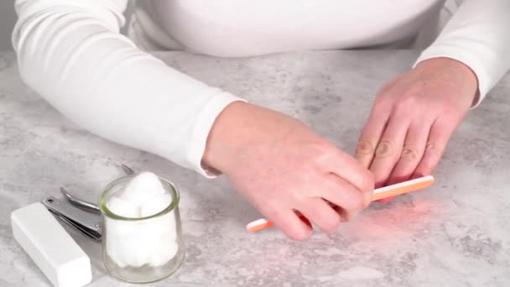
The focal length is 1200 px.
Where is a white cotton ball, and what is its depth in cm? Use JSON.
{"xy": [143, 188], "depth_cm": 99.2}
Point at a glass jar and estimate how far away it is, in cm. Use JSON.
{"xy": [142, 238], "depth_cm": 97.9}
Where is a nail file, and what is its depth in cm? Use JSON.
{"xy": [375, 197], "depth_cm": 106.8}
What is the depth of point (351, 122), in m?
1.208
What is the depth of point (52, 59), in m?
1.173
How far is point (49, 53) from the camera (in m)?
1.176
